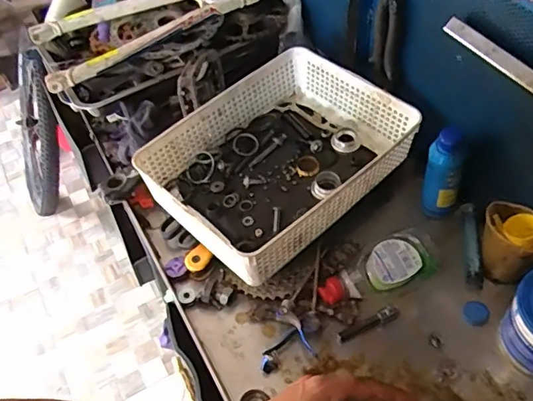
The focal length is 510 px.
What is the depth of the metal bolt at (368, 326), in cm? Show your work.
Endpoints: (338, 339), (398, 309)
Actual size: about 8.5 cm
Size in pixels = sqrt((398 - 338)^2 + (339 - 309)^2) = 67 px
Depth = focal length * actual size / size in pixels = 510 * 8.5 / 67 = 64.7 cm
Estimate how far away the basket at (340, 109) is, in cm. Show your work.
Endpoints: (188, 232), (366, 80)
Actual size: about 33.2 cm
Size in pixels = sqrt((366 - 188)^2 + (232 - 80)^2) = 234 px
Depth = focal length * actual size / size in pixels = 510 * 33.2 / 234 = 72.4 cm
